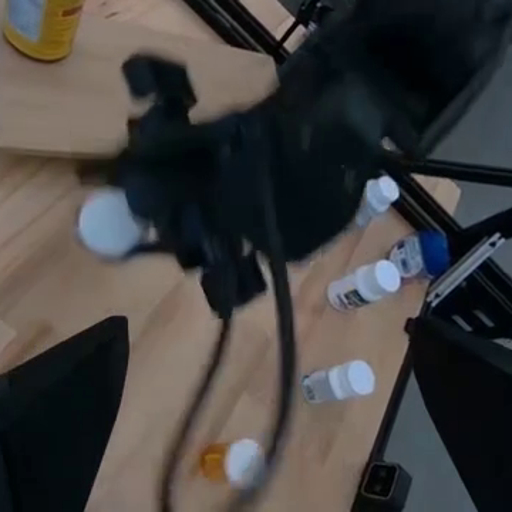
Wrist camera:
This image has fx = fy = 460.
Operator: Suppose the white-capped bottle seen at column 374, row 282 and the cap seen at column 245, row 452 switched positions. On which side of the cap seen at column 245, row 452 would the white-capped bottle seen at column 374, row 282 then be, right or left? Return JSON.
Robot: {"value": "left"}
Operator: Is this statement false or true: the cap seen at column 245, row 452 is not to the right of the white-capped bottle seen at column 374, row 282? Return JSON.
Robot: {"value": "true"}
